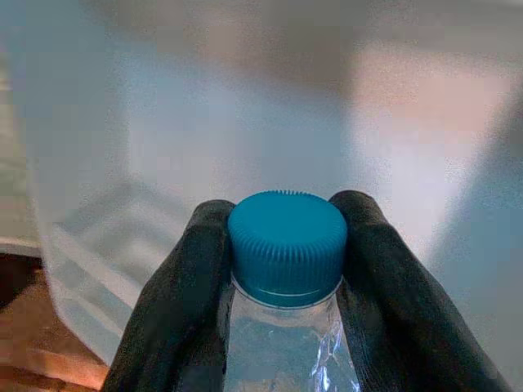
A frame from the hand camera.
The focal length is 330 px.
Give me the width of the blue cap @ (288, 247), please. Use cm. Approximately 2.5 centimetres.
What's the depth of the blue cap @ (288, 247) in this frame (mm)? Approximately 70 millimetres.
